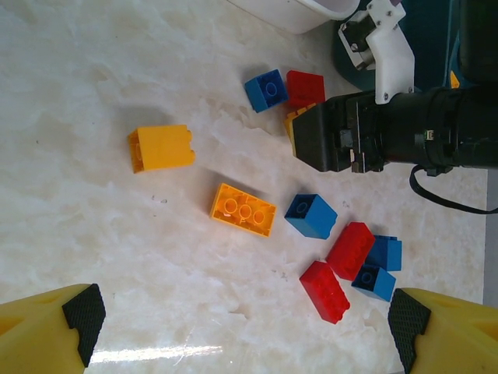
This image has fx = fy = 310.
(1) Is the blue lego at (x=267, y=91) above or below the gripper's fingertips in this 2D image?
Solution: above
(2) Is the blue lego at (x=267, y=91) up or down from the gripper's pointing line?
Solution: up
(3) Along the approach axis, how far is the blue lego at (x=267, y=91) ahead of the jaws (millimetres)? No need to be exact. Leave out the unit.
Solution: 238
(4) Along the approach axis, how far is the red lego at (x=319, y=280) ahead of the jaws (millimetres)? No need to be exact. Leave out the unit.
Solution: 183
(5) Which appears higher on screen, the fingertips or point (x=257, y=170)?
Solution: point (x=257, y=170)
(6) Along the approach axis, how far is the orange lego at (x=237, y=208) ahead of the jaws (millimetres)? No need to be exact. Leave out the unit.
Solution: 169
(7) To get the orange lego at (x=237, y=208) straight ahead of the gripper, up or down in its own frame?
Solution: down
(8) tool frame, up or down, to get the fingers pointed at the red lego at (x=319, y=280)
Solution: down
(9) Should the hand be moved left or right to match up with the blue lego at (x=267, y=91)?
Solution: right
